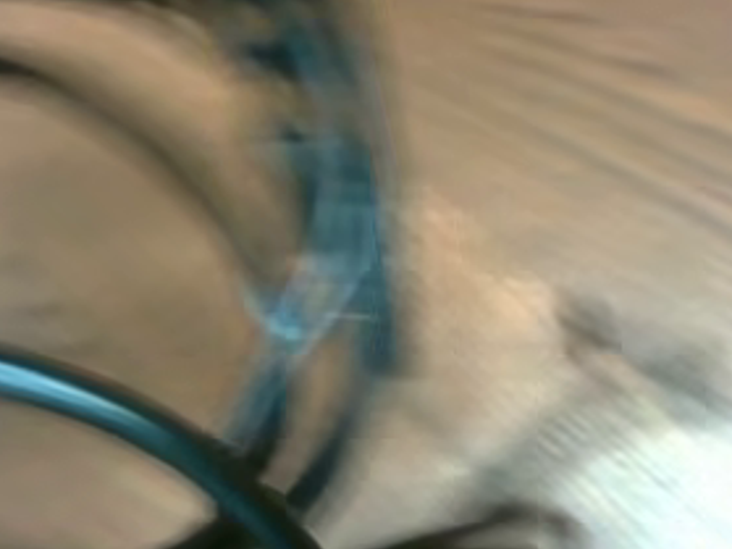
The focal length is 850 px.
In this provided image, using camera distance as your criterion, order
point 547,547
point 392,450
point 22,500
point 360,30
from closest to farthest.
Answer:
point 547,547
point 392,450
point 22,500
point 360,30

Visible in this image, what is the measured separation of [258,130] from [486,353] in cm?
16.7

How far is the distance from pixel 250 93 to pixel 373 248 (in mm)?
113

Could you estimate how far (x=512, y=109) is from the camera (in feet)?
1.36

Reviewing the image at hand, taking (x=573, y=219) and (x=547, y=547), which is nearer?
(x=547, y=547)

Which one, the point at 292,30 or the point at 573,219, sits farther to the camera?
the point at 292,30

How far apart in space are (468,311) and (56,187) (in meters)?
0.23

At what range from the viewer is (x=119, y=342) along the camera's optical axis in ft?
1.38

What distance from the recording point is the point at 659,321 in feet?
1.21

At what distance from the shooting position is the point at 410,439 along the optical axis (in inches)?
14.74

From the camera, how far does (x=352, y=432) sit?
38.1 centimetres

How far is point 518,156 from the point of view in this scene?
407 mm

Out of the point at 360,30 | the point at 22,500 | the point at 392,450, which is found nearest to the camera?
the point at 392,450

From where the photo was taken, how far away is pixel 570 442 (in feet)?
1.18

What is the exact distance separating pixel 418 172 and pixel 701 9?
15.5cm

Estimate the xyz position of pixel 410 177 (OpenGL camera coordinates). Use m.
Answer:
(0.022, 0.046, -0.415)

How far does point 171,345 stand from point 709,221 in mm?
256

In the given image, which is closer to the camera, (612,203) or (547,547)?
(547,547)

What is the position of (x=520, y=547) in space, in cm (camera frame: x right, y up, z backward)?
(6.5, -11.4, -35.0)

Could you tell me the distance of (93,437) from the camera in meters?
0.41

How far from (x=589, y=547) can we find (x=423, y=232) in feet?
0.52

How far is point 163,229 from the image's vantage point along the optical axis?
436 mm

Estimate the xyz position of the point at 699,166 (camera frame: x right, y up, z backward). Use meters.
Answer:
(0.150, 0.048, -0.386)
